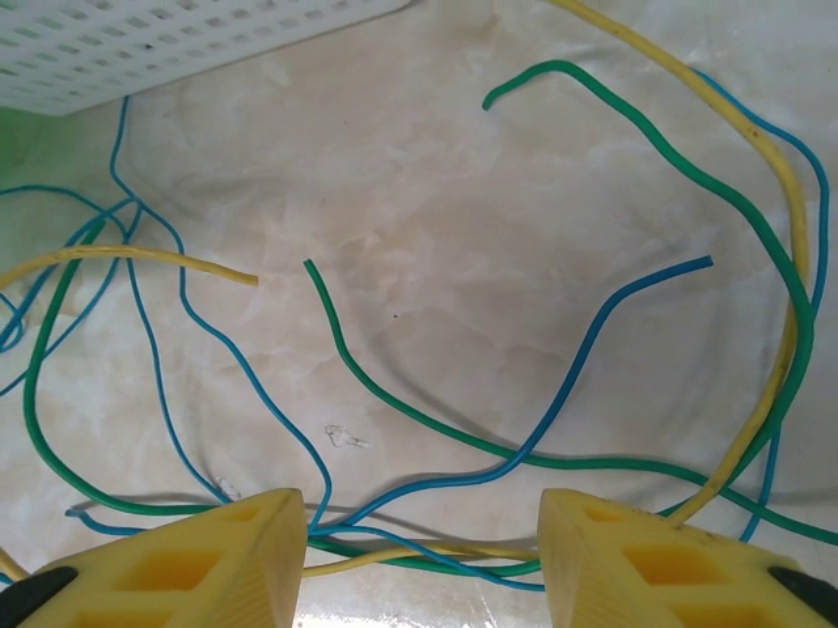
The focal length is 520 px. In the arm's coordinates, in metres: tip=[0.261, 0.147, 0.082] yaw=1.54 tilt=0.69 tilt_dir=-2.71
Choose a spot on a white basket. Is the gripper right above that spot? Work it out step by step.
White basket: at (73, 55)
Going straight down, the gripper lands at: (500, 465)
Error right in the image ≈ -0.140 m
Error up in the image ≈ 0.144 m
Image right, in the arm's axes = (cos(yaw), sin(yaw)) = (cos(1.54), sin(1.54)) = (0.031, 1.000)
Image up, in the arm's axes = (-sin(yaw), cos(yaw)) = (-1.000, 0.031)
Move = error right · image right + error up · image up = -0.140 · (0.031, 1.000) + 0.144 · (-1.000, 0.031) = (-0.148, -0.136) m
Target = tip + move = (0.261, 0.147) + (-0.148, -0.136) = (0.113, 0.011) m
Length of the move = √((-0.148)² + (-0.136)²) = 0.201 m
Lined up (within 0.02 m)? 0.201 ≥ 0.02, so no
